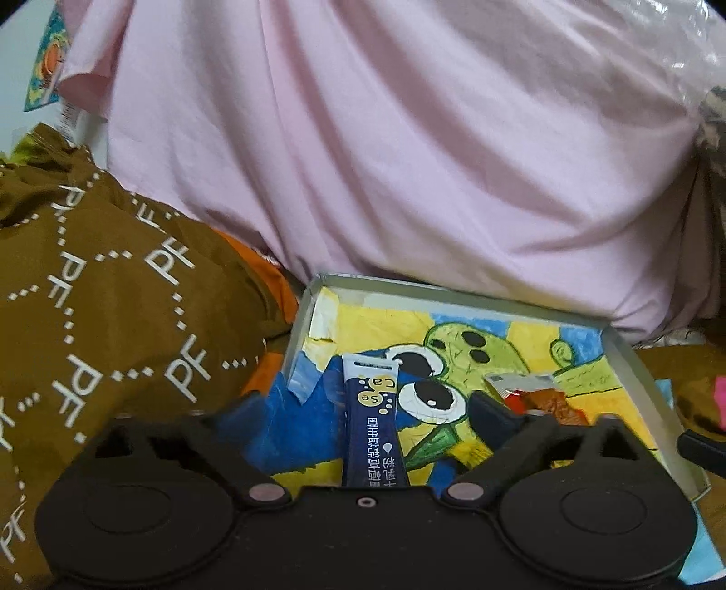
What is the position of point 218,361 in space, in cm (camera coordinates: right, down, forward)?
(-9.1, 2.9, 19.2)

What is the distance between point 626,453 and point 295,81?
35.0cm

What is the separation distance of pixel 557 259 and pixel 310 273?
10.04 inches

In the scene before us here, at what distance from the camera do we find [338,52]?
0.850 feet

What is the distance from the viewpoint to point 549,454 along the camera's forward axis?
0.249ft

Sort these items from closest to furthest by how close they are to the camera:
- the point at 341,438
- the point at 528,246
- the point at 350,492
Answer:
1. the point at 350,492
2. the point at 341,438
3. the point at 528,246

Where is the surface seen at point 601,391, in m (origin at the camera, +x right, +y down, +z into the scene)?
(0.242, 0.081, 0.284)

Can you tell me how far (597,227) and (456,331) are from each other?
7.94 inches

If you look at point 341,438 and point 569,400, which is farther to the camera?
point 569,400

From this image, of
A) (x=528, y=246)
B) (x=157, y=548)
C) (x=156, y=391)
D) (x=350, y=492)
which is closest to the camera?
(x=157, y=548)

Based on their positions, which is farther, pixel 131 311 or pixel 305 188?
pixel 305 188

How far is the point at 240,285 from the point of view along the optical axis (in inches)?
9.05

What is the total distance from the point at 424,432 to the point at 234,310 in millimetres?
155

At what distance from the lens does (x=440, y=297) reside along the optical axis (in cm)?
33.1

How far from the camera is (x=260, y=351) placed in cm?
23.9

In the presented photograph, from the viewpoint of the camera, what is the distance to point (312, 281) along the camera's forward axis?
29.8 centimetres

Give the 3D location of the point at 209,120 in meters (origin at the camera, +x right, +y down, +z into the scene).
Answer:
(-0.153, -0.187, 0.264)

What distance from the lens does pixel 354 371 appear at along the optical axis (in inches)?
9.73

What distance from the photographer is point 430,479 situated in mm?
197

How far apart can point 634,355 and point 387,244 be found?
30.0 cm

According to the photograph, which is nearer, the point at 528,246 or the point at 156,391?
the point at 156,391

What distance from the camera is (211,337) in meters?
0.191

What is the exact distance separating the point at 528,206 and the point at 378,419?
0.251m
